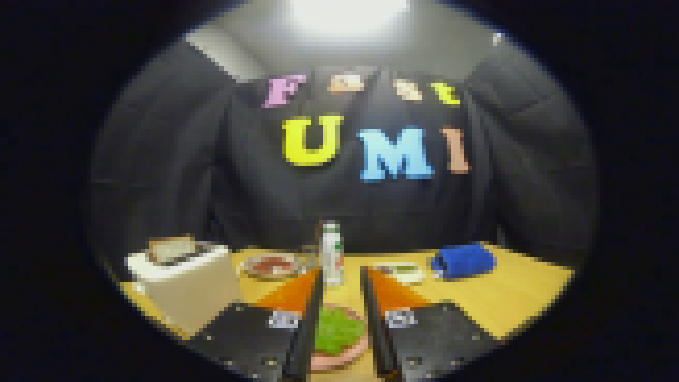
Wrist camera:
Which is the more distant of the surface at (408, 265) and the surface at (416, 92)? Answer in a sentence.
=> As for the surface at (408, 265) and the surface at (416, 92), the farther away is the surface at (416, 92).
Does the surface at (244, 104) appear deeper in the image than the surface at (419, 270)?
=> yes
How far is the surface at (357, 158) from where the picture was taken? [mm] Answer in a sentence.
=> The surface at (357, 158) appears at a camera distance of 793 mm.
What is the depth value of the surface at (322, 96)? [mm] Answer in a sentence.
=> The depth of the surface at (322, 96) is 838 mm.
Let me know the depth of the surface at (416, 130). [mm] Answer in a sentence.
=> The z-distance from the camera to the surface at (416, 130) is 779 mm.
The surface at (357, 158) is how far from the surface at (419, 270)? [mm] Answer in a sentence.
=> The direct distance between the surface at (419, 270) and the surface at (357, 158) works out to 598 mm.
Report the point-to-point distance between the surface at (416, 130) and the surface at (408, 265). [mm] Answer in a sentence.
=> From the surface at (416, 130) to the surface at (408, 265) it is 726 mm.
